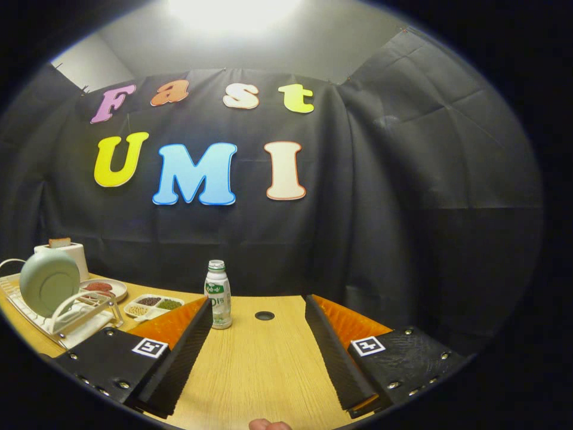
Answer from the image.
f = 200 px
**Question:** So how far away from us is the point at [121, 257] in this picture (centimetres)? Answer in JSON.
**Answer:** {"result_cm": 58.3}

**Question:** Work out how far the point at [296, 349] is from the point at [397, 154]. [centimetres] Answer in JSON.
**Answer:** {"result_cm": 77.2}

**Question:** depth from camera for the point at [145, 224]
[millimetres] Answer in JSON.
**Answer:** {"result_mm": 637}

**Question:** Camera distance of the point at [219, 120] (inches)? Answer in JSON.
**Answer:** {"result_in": 29.8}

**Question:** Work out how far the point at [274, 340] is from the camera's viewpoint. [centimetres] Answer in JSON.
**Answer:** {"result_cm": 34.8}

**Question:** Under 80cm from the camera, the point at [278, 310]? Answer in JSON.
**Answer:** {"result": true}

